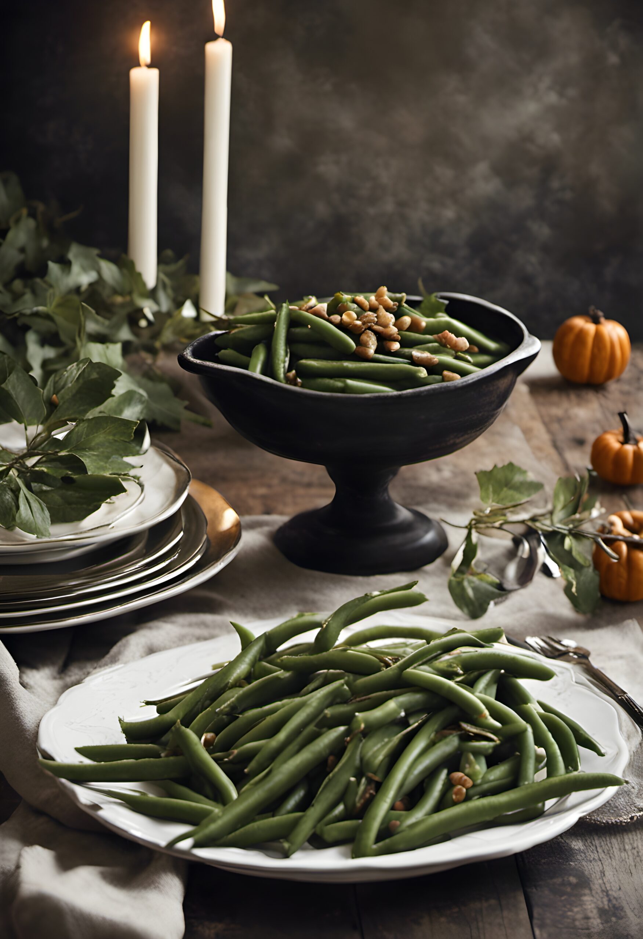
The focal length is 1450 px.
**How far off is the white taper candle near (144,163) from whoever took this picture, in centimetres?**
103.3 centimeters

**Is the black pedestal bowl or the small orange pumpkin near (591,349) the nearer one?**
the black pedestal bowl

**Tell me which of the leafy garland near (546,523) and the pile of green beans near (351,736) is more distant from the lens.**
the leafy garland

